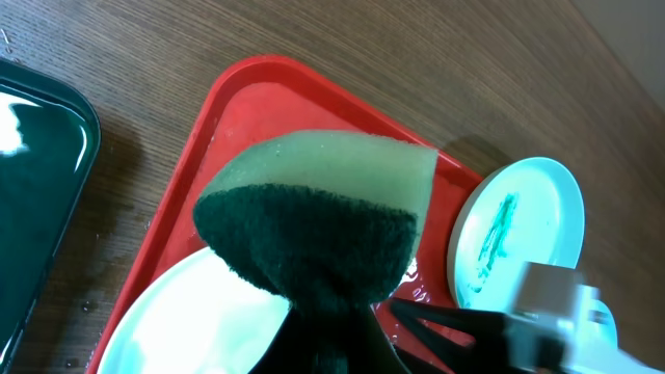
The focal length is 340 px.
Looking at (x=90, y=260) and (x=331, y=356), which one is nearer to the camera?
(x=331, y=356)

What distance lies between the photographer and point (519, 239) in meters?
0.355

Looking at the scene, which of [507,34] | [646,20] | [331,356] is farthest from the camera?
[646,20]

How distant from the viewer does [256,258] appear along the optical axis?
0.076 metres

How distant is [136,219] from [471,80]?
312mm

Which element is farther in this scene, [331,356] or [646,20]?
[646,20]

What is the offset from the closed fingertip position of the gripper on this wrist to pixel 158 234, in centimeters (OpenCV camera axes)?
(-10.4, -0.6, 10.6)

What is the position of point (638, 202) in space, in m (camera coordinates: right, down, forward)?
(0.467, 0.021, 0.511)

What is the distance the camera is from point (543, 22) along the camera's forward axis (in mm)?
380

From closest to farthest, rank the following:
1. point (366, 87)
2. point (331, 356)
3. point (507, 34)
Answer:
point (331, 356)
point (366, 87)
point (507, 34)

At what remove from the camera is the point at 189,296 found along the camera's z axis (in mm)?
218

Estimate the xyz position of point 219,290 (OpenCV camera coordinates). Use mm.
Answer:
(-77, 69, 226)

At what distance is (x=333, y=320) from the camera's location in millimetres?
73

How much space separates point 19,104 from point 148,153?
6.3 cm

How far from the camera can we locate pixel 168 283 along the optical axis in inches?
8.30

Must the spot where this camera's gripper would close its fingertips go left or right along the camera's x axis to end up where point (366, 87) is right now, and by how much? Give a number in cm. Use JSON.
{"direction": "right", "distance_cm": 2.8}

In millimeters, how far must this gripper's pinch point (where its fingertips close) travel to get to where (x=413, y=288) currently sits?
232

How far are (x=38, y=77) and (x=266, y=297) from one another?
0.186 meters

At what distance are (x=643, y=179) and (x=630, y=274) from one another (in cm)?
14.8

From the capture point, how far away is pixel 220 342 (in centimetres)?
22.9

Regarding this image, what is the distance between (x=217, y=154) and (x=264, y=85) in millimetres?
58

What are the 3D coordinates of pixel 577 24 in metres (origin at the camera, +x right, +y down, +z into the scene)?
(0.299, -0.201, 0.410)

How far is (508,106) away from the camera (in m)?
0.360

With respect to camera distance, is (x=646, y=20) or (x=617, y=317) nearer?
(x=646, y=20)

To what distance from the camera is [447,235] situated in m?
0.323

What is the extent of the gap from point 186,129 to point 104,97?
47mm

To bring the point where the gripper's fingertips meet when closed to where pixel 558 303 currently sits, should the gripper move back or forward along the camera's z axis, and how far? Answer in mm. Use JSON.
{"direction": "forward", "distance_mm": 55}
